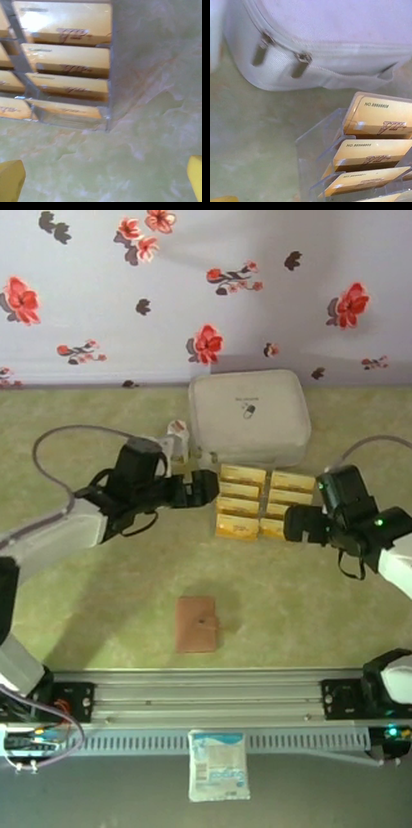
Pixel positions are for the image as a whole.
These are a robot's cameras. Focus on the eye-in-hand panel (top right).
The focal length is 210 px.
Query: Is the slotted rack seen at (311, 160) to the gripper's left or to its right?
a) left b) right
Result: a)
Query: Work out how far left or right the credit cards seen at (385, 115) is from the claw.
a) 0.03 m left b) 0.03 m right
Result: b)
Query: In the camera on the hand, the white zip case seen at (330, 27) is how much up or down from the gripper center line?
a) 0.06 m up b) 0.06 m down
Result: a)
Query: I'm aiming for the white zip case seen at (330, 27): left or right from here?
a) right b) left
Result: b)
